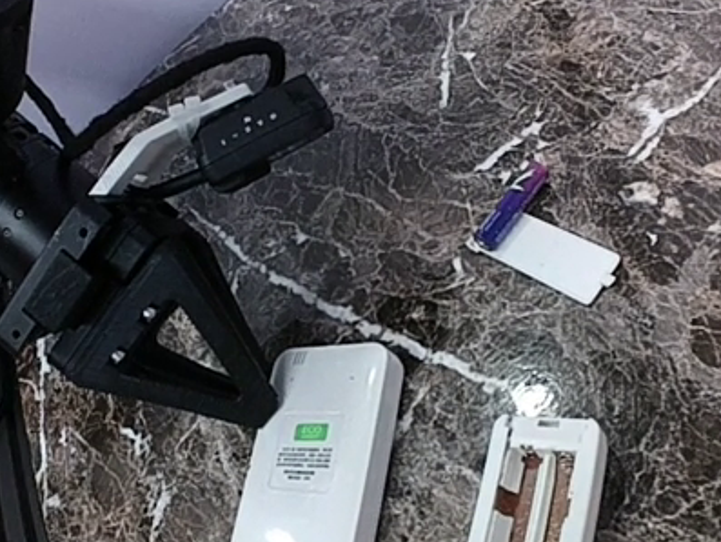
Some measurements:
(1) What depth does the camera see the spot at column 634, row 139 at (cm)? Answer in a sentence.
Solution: The distance between the lens and the spot at column 634, row 139 is 24.7 centimetres.
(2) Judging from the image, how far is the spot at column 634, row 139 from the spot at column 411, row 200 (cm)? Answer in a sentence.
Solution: The estimated distance from the spot at column 411, row 200 to the spot at column 634, row 139 is 10.7 centimetres.
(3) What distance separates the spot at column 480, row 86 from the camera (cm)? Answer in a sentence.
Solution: The camera sees the spot at column 480, row 86 at a depth of 31.4 centimetres.
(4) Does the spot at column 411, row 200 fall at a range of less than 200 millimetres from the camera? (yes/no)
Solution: no
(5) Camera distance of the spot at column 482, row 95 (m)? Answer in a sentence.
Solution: In camera coordinates, the spot at column 482, row 95 has a depth of 0.310 metres.
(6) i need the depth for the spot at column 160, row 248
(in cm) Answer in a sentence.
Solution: From the lens, the spot at column 160, row 248 is about 21.4 centimetres away.
